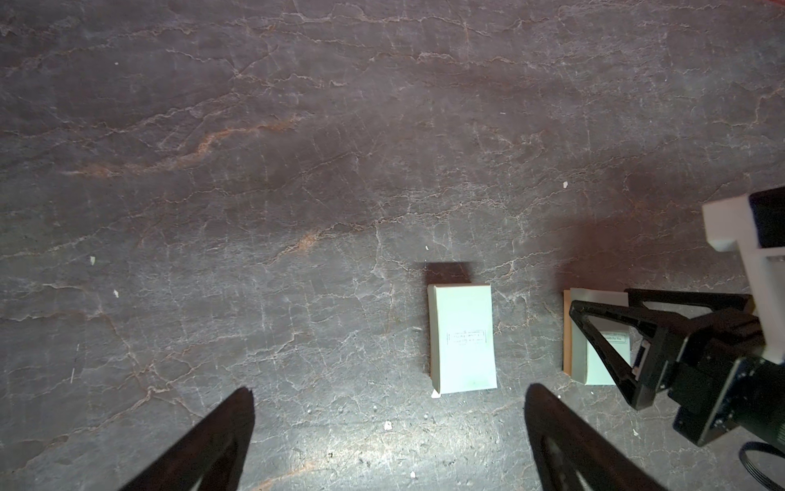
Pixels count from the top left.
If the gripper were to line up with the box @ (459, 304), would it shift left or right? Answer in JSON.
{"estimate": "right"}
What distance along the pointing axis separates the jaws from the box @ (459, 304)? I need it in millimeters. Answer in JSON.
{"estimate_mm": 118}
